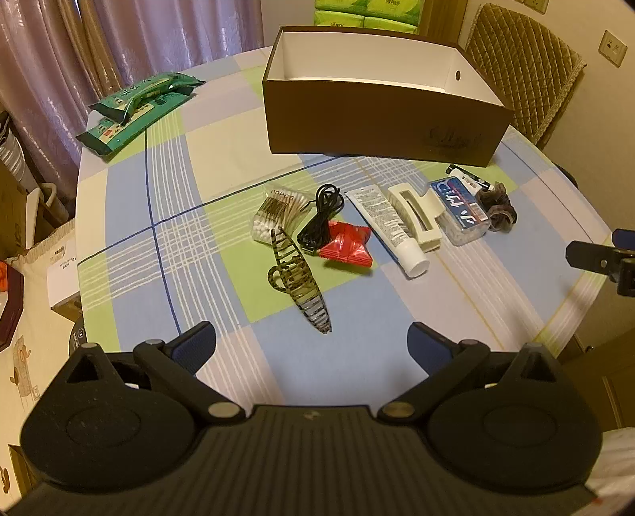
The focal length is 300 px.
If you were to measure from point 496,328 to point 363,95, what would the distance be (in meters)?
0.306

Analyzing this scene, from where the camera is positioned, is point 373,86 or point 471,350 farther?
point 373,86

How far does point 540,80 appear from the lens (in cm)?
60.8

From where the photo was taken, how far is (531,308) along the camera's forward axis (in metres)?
0.288

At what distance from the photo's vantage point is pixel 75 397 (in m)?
0.051

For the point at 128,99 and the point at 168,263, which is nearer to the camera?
the point at 168,263

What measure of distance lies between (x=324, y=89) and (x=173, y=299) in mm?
291

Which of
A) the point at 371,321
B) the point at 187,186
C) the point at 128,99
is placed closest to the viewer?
the point at 371,321

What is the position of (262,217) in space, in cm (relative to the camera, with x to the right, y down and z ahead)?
(-5.8, -4.3, 31.3)

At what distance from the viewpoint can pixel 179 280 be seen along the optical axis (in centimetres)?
30.4

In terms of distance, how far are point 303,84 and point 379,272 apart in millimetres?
230

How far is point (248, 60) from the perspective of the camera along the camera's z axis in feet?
1.858

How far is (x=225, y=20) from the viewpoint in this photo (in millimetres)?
1053

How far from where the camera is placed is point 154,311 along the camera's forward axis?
28.5 cm

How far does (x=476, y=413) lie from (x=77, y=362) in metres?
0.112

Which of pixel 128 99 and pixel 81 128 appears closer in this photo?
pixel 128 99

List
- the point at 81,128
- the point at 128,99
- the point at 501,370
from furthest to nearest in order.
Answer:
1. the point at 81,128
2. the point at 128,99
3. the point at 501,370

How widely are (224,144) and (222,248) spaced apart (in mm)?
184

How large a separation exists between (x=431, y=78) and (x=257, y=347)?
1.906 ft

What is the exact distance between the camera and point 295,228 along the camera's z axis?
13.38 inches

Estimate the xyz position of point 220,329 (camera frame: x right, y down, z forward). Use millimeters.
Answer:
(-95, 71, 279)

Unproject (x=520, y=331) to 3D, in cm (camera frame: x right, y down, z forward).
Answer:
(23.0, 8.4, 27.4)

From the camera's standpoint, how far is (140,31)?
2.928ft
